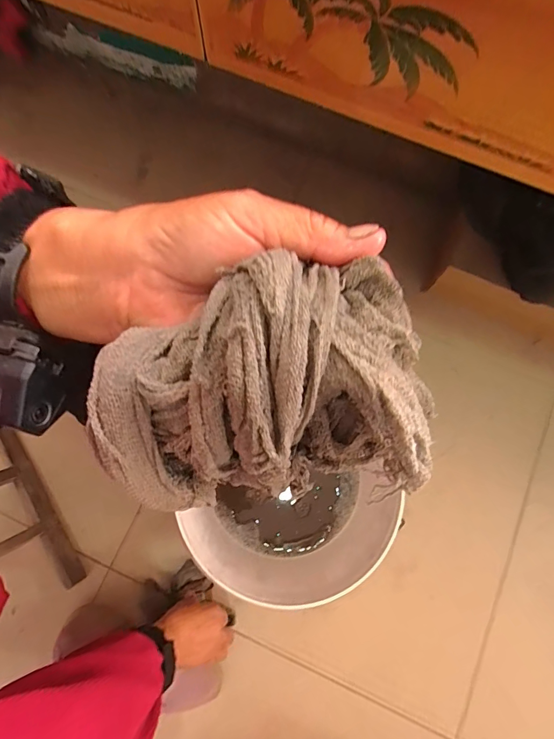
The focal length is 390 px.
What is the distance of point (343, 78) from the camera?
0.938ft

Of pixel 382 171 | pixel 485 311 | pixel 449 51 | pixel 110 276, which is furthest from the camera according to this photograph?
pixel 382 171

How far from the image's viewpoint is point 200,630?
51.1cm

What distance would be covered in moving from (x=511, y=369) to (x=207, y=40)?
27.74 inches

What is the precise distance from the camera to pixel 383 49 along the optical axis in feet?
0.847

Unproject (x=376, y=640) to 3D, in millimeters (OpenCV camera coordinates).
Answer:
(158, 433, 625)

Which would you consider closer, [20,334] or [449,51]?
[20,334]

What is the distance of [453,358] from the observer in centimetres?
74.8

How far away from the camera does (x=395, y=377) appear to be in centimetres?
13.3

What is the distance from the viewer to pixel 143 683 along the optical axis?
0.374 m

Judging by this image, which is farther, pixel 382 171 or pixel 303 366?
pixel 382 171

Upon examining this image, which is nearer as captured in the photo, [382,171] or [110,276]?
[110,276]

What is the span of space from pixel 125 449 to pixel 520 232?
2.115ft

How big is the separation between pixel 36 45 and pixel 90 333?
96.2 centimetres

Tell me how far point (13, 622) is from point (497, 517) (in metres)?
0.785

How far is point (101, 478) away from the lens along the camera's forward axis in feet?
2.216

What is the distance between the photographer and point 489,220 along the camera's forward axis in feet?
2.103

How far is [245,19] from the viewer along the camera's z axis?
0.911 ft

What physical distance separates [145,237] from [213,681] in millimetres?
666

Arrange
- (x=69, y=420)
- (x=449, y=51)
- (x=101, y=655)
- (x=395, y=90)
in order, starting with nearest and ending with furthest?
(x=449, y=51) < (x=395, y=90) < (x=101, y=655) < (x=69, y=420)

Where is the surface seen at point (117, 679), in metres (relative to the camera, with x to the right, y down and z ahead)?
(-0.139, 0.269, 0.341)

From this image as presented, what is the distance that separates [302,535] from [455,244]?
0.564 metres

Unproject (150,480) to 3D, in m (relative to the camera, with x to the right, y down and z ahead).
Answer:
(-0.056, 0.050, 0.175)
